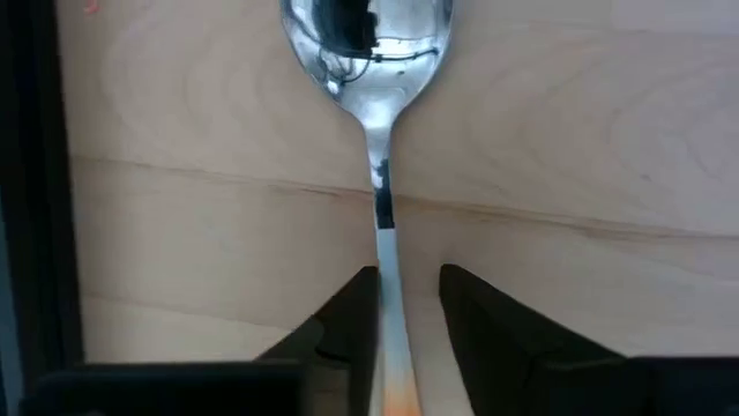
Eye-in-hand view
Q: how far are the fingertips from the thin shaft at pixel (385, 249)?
0.017m.

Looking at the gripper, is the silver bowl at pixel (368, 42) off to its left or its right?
Left.

